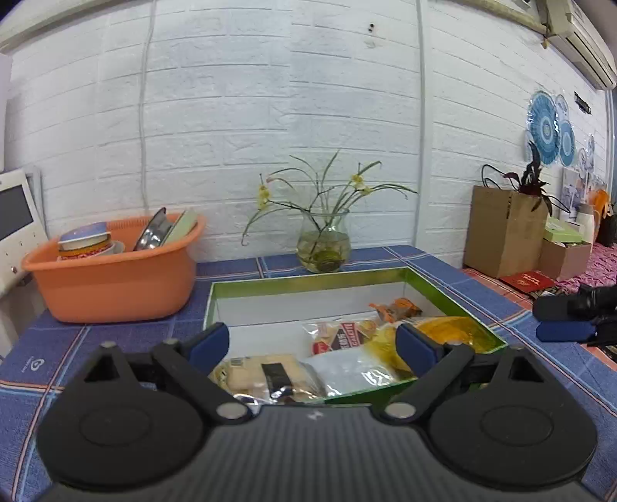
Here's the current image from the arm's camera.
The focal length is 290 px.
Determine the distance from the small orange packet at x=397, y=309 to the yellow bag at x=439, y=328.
0.130 metres
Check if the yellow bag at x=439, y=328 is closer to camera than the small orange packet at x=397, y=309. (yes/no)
yes
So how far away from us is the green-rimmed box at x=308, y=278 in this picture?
0.364 metres
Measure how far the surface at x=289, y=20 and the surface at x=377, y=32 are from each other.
0.215 metres
